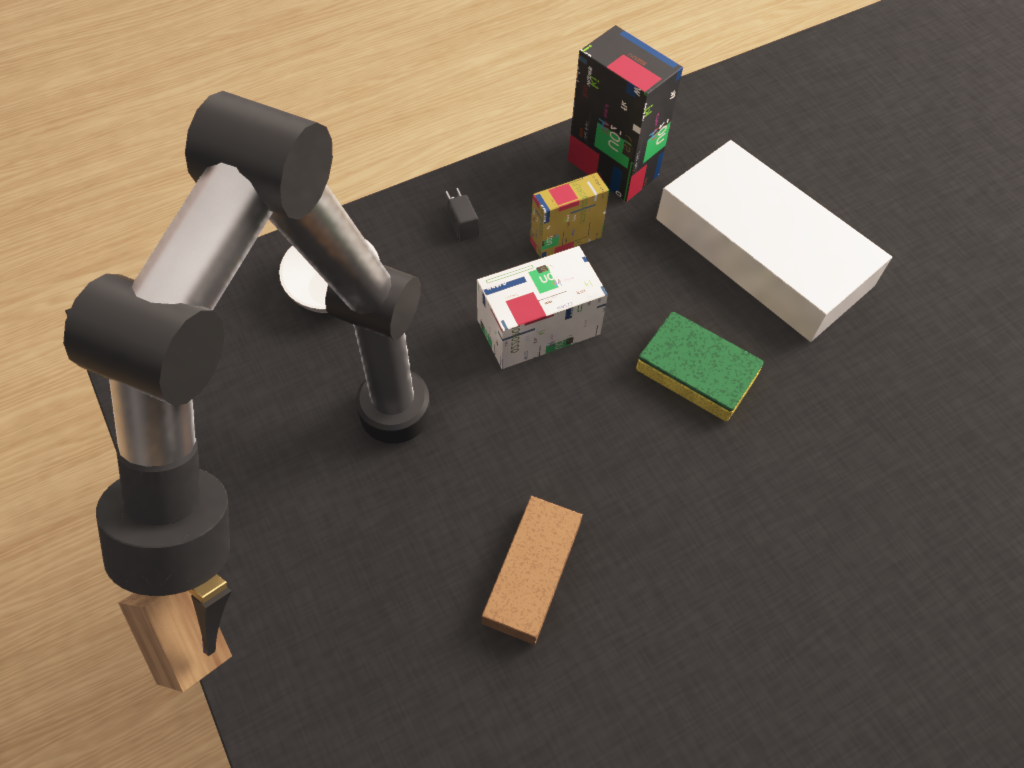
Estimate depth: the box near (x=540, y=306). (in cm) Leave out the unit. 87.4
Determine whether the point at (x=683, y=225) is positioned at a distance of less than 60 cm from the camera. No
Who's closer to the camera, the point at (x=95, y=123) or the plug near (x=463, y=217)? plug near (x=463, y=217)
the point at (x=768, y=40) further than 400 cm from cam No
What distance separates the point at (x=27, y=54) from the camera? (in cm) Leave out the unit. 247.3
